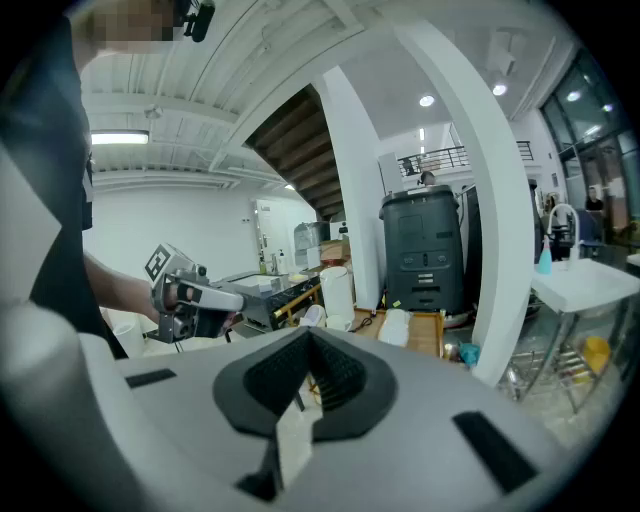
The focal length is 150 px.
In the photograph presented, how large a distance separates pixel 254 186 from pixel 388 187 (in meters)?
3.063

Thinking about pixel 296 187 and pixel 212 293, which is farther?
pixel 296 187

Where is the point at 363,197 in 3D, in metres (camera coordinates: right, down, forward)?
(0.414, -0.481, 1.166)

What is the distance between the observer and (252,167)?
2699 mm

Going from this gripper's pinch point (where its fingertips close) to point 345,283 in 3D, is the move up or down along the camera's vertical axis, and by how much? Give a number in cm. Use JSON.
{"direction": "down", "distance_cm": 7.5}

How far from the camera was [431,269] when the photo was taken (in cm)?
88.5

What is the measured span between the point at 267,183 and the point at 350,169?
3.072 m

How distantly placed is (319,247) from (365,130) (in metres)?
1.794

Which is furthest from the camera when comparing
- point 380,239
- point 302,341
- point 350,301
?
point 380,239

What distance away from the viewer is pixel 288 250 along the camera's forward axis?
402.5cm

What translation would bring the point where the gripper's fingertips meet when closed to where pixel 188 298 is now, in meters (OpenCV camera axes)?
(-0.175, 0.009, 0.073)

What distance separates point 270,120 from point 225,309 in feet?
8.034

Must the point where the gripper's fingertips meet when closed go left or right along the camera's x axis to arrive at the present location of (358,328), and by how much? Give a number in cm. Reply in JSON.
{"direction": "right", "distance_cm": 21.0}

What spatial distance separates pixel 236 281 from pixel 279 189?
3.492m

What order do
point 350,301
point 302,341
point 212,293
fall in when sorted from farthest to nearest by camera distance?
point 350,301 > point 212,293 > point 302,341

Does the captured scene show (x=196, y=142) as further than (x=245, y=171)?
No

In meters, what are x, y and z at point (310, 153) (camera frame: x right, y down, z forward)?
(-0.040, -1.519, 1.994)

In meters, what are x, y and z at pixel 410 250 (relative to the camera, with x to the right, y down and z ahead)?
(0.684, -0.037, 0.956)

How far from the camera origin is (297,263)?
2390 millimetres

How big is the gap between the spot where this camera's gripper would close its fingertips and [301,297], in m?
0.720

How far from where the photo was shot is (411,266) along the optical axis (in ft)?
3.166

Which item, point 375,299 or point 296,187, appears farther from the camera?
point 296,187

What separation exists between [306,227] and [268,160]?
50.71 inches

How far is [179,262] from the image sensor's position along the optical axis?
207mm

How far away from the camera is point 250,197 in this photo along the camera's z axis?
338.0 centimetres

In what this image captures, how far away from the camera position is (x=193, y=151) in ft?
5.939

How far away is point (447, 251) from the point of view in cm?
81.8
